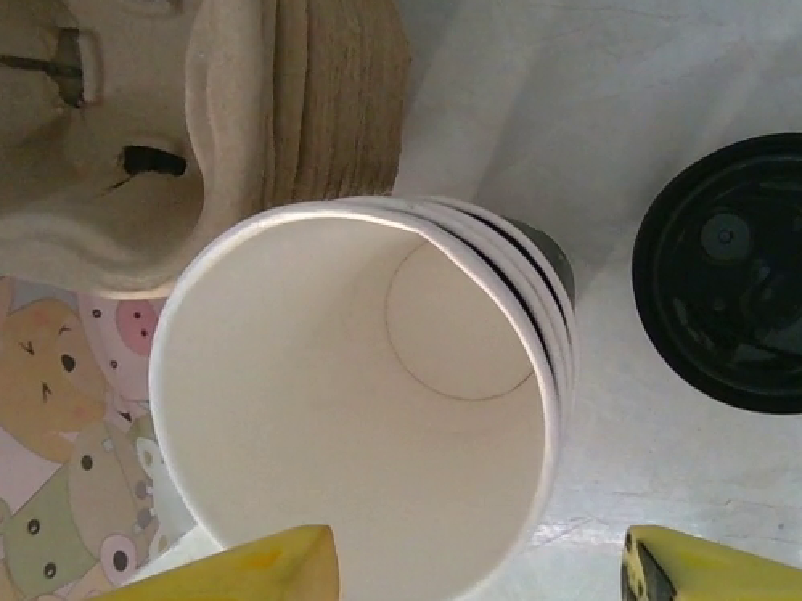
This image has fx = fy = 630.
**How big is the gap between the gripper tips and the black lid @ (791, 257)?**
0.174 m.

